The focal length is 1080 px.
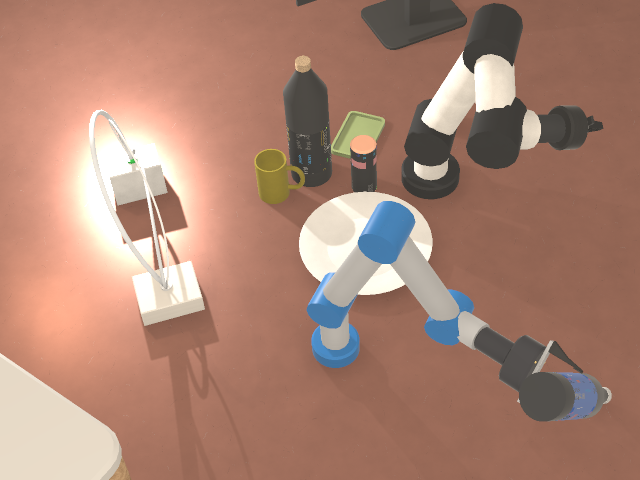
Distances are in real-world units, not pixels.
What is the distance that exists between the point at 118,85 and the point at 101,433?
1283mm

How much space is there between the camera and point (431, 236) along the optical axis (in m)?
2.150

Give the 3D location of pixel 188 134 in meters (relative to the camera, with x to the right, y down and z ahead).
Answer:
(-0.292, -0.234, 2.399)

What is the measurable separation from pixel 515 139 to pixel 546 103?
22.73 inches

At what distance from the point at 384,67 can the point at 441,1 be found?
0.266m

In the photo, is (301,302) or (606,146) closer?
(301,302)

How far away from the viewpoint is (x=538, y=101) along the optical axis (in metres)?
2.410

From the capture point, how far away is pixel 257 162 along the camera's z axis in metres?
2.219

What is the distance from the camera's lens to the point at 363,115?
94.38 inches

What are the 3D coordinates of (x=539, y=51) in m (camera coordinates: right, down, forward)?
(0.511, -0.439, 2.516)

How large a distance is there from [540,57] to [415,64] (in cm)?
29.0

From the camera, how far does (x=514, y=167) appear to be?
2287 mm

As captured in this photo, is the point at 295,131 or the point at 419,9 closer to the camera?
the point at 295,131

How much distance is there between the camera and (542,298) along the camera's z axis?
2.067 meters

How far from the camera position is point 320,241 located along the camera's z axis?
2.173 m

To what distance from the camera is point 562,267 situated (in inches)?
83.14

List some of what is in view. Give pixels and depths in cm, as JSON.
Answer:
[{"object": "tray", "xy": [354, 128], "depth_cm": 238.1}, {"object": "can", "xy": [363, 164], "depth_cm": 217.8}]

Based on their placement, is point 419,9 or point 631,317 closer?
point 631,317
